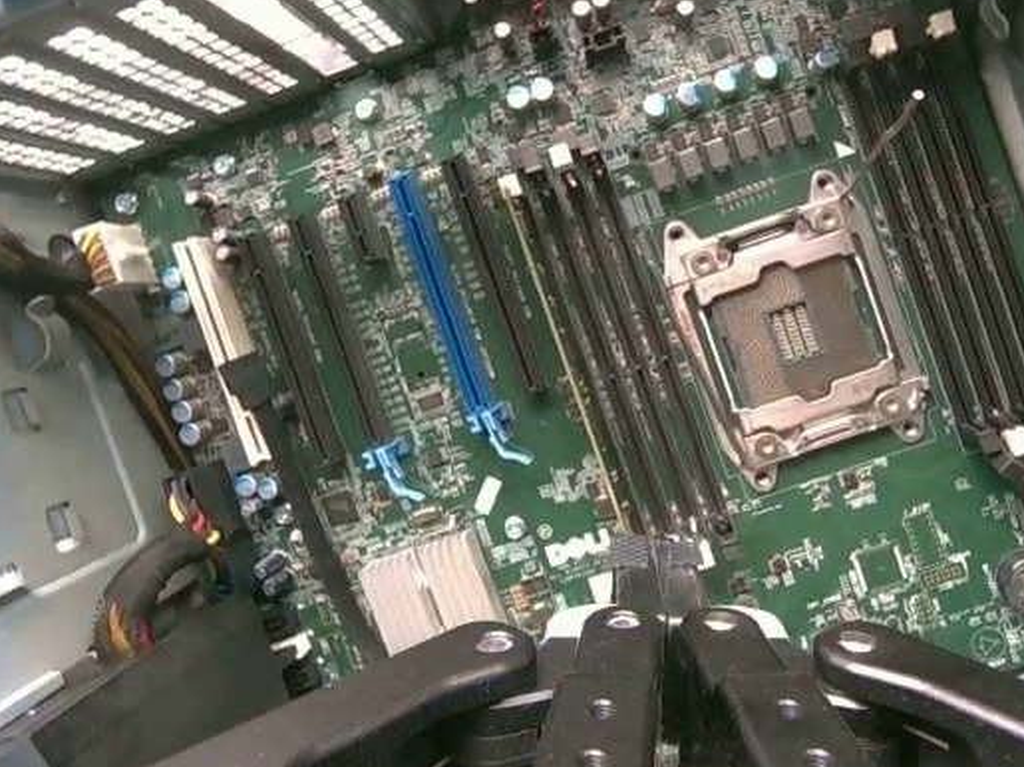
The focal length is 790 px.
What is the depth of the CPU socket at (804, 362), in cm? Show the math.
True size ~ 8.4 cm
Opposite edges: (755, 222), (834, 445)
Size in pixels = sqrt((834 - 755)**2 + (445 - 222)**2) = 237 px
Distance from the camera = focal length * true size / size in pixels = 790 * 8.4 / 237 = 28.0 cm
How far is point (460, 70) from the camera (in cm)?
28.7
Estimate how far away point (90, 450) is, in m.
0.262
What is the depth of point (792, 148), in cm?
28.0
